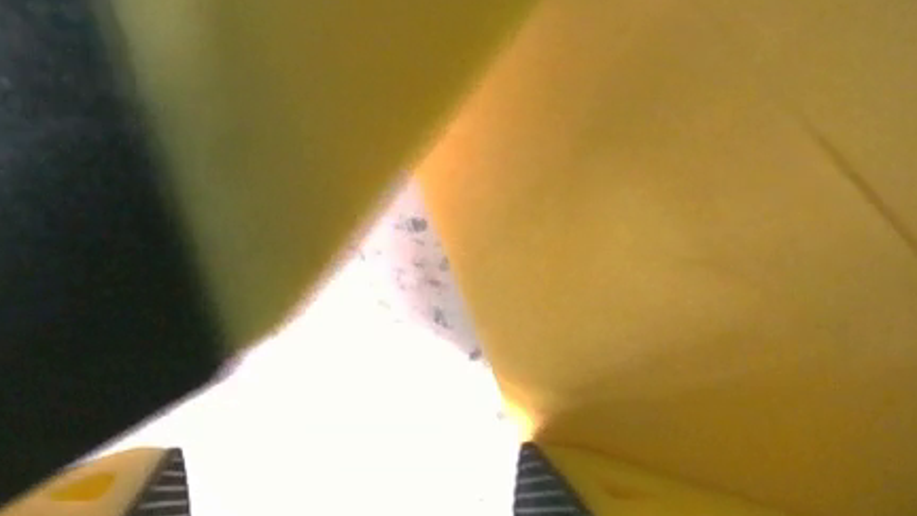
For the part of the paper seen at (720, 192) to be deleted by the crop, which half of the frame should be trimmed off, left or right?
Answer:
Right.
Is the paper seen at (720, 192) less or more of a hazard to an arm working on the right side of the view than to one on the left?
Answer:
More.
